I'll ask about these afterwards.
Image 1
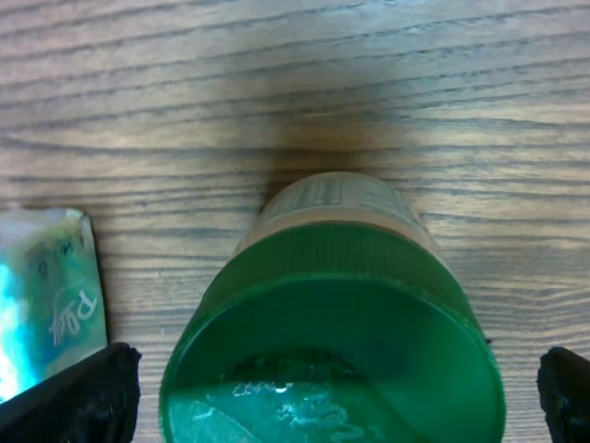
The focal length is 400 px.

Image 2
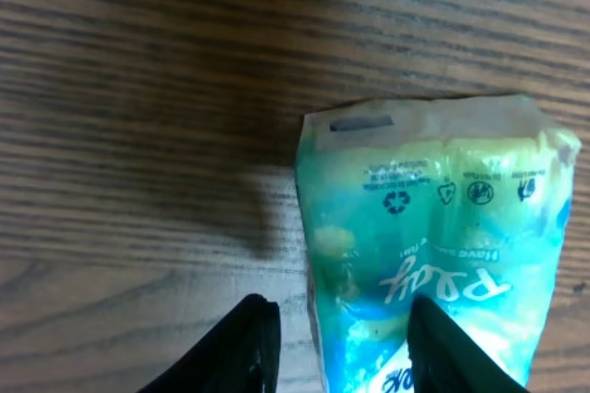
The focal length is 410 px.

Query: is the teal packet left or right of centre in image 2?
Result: right
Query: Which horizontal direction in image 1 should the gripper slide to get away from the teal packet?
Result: right
